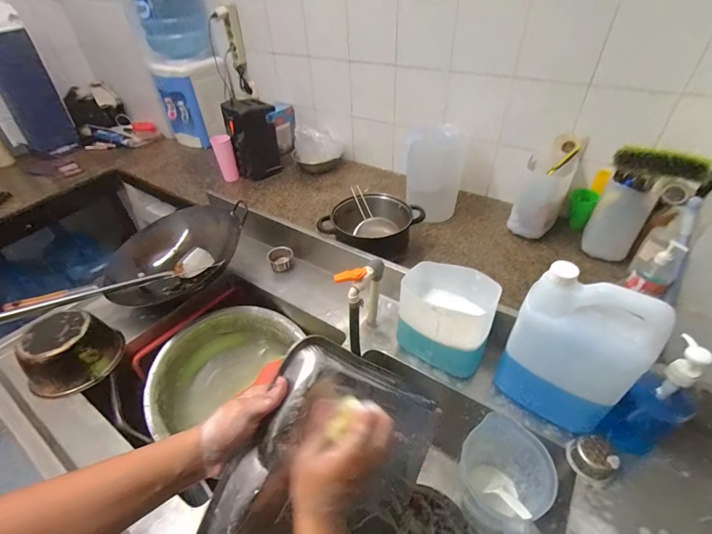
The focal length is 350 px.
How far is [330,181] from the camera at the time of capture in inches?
55.47

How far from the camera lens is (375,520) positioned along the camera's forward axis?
52.9cm

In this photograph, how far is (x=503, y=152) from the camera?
3.799 feet

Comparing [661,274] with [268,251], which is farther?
[268,251]

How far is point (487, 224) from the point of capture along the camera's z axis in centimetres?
115.2

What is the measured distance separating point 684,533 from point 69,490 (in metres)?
0.865

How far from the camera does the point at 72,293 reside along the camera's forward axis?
88.6cm

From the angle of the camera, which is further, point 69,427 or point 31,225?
point 31,225

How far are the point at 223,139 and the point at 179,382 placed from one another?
0.941 metres

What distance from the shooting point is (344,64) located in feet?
4.315

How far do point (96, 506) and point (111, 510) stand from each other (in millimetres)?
14

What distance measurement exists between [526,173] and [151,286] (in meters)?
1.204

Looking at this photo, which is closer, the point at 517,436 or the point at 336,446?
the point at 336,446

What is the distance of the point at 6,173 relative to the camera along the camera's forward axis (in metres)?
1.799

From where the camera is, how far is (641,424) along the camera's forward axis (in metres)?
0.586

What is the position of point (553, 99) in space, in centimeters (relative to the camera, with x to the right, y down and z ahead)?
(56.8, -48.1, 100.5)

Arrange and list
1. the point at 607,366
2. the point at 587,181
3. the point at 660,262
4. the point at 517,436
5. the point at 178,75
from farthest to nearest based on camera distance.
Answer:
the point at 178,75
the point at 587,181
the point at 660,262
the point at 517,436
the point at 607,366

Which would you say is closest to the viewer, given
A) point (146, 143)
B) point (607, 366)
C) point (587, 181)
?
point (607, 366)

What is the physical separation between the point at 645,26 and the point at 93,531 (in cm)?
133.8

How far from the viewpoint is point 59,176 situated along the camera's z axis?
1.666 m

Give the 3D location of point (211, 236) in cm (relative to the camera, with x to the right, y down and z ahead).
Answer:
(-46.1, -9.7, 111.1)

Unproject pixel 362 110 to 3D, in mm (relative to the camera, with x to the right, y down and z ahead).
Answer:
(24, -631, 1407)

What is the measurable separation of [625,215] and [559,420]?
58.3 cm
